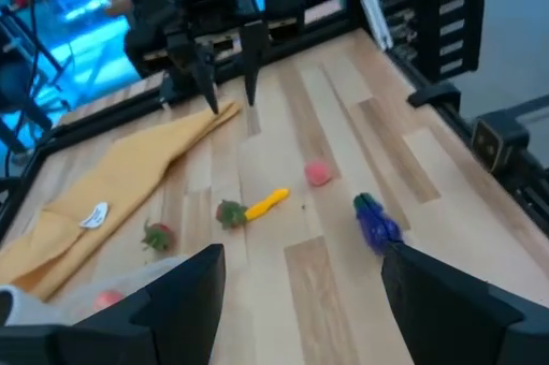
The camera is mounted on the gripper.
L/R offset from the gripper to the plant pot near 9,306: Left: 29 cm.
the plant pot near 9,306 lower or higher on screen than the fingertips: Lower.
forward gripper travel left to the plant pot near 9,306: 21 cm.
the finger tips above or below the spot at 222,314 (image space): Above.
